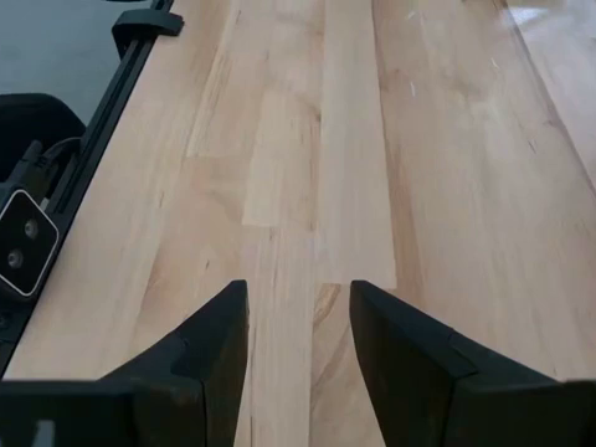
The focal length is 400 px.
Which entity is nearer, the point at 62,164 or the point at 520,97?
the point at 62,164

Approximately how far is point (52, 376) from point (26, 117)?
454 millimetres

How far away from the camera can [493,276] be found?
0.789 ft

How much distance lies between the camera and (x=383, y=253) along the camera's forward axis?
0.244 meters

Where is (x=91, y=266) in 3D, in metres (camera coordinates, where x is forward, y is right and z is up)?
(0.225, -0.120, -0.025)

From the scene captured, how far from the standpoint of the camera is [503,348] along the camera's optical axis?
0.216 m

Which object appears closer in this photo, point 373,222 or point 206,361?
point 206,361

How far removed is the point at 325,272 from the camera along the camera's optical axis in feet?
0.768

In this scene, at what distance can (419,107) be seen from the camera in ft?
1.070

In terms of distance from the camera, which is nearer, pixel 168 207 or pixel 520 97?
pixel 168 207

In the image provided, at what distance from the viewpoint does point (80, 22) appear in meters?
1.846

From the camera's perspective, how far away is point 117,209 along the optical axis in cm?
25.0

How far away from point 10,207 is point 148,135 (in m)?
0.123

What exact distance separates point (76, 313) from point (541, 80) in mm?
396

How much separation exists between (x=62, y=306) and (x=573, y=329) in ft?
0.902

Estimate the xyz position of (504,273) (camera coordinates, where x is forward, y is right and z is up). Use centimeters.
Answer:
(24.2, 11.9, -2.9)

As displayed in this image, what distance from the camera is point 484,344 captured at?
0.709ft

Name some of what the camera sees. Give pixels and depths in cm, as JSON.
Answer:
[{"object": "bare tabletop", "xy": [369, 148], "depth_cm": 29.6}]
